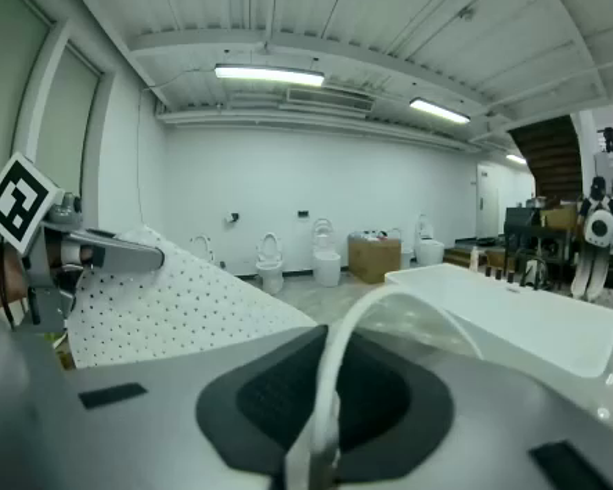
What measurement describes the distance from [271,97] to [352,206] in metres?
2.239

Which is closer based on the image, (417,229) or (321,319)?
(321,319)

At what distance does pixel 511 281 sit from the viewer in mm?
1062

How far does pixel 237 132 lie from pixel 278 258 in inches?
85.03

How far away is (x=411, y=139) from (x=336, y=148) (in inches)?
62.75

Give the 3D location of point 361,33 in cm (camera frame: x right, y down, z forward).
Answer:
(48.6, -210.7, 142.0)

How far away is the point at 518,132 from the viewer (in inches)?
96.69

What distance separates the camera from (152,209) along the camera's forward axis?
267.6 centimetres

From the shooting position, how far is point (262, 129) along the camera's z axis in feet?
10.331

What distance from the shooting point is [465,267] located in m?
3.433

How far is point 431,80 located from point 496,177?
4.525 metres

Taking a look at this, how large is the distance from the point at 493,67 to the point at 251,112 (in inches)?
130.95

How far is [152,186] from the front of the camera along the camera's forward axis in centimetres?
263.4

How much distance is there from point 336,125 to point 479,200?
425.2cm

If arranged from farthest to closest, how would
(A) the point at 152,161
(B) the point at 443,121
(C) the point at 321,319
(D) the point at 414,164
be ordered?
1. (D) the point at 414,164
2. (B) the point at 443,121
3. (A) the point at 152,161
4. (C) the point at 321,319

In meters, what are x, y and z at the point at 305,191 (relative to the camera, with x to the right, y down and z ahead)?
(-0.034, -0.893, 3.420)

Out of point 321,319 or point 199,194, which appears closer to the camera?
point 321,319

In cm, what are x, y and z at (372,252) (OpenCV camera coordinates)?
(95.5, 12.1, 290.4)

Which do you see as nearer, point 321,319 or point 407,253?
point 321,319

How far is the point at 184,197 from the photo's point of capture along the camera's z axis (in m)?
3.103

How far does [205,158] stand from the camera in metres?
3.069

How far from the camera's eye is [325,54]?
1.603 metres

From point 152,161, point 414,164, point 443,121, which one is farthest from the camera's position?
point 414,164
